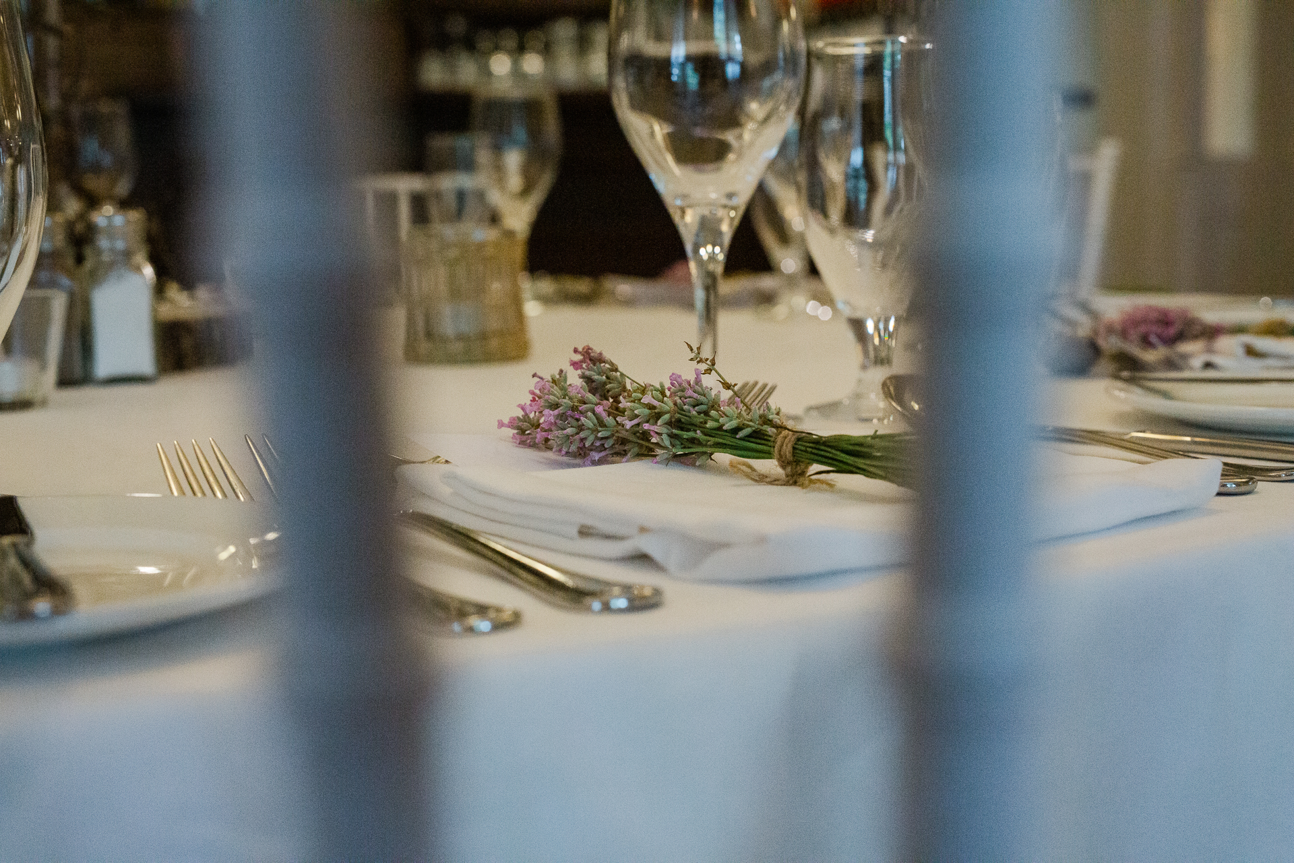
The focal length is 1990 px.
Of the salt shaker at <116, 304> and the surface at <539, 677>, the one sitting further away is the salt shaker at <116, 304>.
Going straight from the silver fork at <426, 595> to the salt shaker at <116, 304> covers 0.59 metres.
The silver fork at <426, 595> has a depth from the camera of 0.54 metres.
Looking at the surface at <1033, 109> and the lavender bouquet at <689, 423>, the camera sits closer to the surface at <1033, 109>.
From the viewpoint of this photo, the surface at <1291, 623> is 0.66 metres away.
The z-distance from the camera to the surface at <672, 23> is 0.87 metres.
